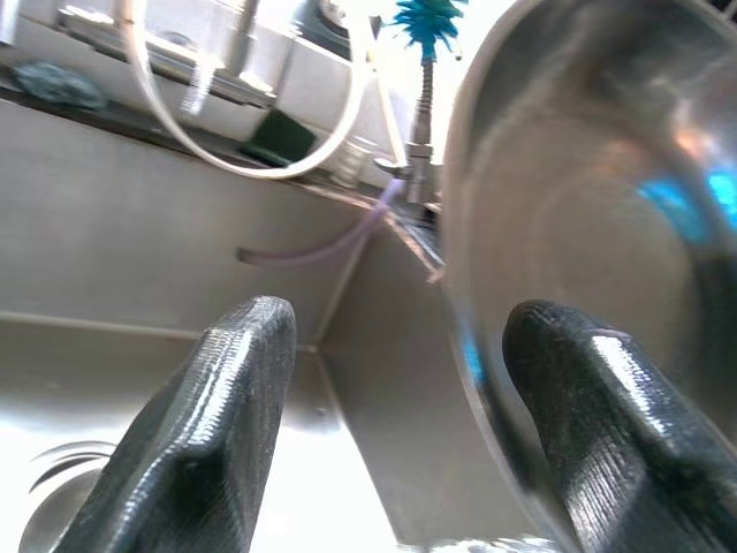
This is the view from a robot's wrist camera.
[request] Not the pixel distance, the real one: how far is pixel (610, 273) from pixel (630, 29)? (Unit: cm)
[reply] around 8.4 cm
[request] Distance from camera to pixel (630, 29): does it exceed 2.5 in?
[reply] yes
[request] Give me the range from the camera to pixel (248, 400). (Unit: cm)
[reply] around 6.5 cm
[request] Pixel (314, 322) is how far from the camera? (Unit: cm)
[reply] around 61.8 cm
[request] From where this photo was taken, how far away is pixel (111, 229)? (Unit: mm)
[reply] around 464 mm
